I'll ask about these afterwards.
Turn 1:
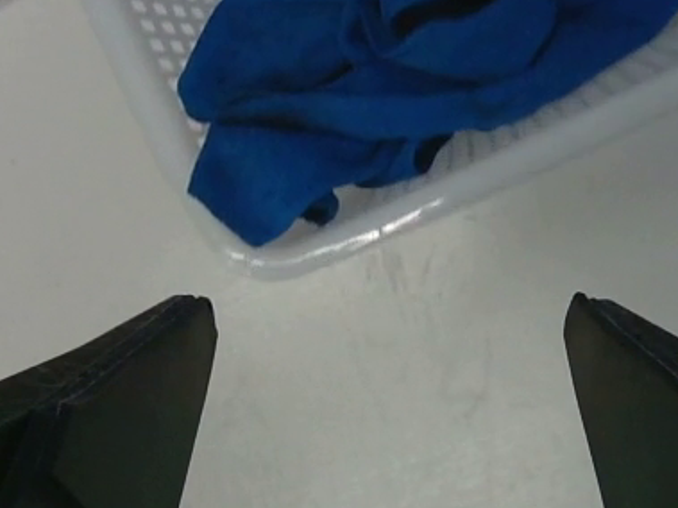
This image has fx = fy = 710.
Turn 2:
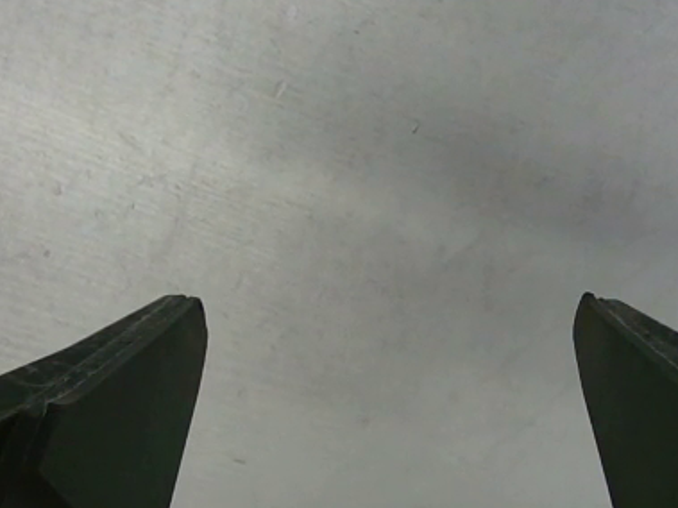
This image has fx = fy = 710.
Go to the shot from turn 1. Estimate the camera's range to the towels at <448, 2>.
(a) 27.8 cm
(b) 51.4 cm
a
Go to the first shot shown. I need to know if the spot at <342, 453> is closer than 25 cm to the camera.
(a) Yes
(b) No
b
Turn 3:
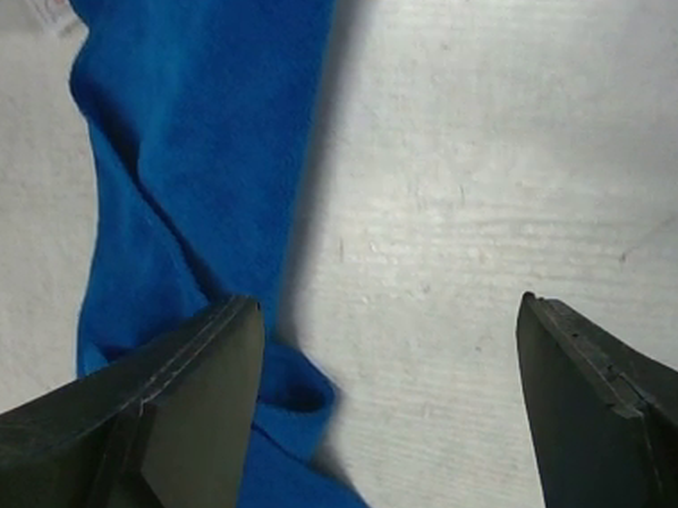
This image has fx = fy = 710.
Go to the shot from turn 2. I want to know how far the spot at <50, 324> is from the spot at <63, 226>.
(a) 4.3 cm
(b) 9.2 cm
a
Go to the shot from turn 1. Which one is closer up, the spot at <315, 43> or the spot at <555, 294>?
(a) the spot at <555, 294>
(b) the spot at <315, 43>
b
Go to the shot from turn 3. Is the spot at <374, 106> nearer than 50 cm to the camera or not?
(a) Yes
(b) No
a
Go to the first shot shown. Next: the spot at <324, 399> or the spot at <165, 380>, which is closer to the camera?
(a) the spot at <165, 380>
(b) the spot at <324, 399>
a
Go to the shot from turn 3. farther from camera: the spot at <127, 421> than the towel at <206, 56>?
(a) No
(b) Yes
a
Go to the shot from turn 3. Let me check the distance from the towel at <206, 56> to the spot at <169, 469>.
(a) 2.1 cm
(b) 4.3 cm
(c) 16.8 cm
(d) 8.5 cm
c
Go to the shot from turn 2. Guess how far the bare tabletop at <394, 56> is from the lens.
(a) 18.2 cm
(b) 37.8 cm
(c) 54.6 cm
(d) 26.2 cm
d
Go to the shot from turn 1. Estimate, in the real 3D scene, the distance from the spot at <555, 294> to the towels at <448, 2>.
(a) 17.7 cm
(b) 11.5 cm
a
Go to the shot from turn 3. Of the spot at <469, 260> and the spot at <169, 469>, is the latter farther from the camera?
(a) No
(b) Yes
a
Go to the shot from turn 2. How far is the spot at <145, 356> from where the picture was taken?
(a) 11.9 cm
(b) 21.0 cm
a
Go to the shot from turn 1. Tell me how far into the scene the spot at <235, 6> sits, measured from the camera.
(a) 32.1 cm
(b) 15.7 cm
a
